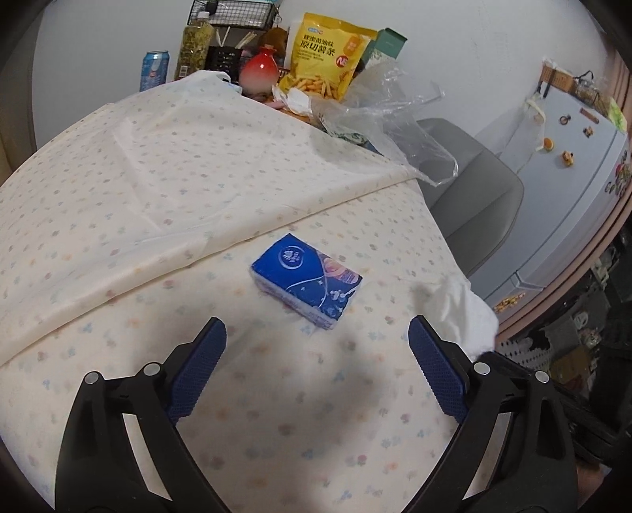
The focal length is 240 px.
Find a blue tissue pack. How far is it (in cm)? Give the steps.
Position in the image: (306, 280)
Edges: (261, 254), (346, 305)
Apparent span = √((346 - 261)² + (305 - 254)²) = 99 px
True span ≈ 7.1 cm
Distance from the camera = focal length × true span / apparent span = 240 × 7.1 / 99 = 17.2 cm
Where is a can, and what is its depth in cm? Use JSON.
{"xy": [154, 75], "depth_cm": 32.8}
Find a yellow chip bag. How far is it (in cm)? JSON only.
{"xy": [324, 51], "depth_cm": 47.0}
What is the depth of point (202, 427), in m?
0.098
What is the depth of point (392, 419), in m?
0.137
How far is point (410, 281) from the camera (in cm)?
24.0
